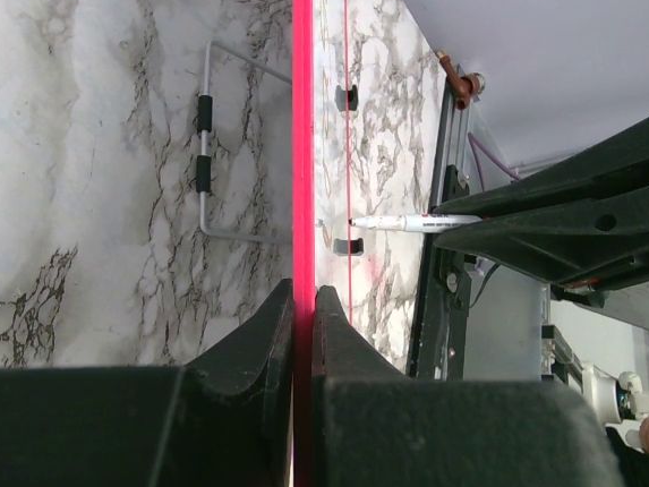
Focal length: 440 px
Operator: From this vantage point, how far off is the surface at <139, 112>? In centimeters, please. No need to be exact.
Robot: 29
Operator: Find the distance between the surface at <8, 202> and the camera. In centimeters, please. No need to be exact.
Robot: 23
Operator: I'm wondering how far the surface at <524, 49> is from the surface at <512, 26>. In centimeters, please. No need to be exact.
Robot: 5
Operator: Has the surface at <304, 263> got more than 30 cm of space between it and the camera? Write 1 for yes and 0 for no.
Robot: 0
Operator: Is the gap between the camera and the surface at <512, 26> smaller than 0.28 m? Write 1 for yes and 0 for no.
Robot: 0
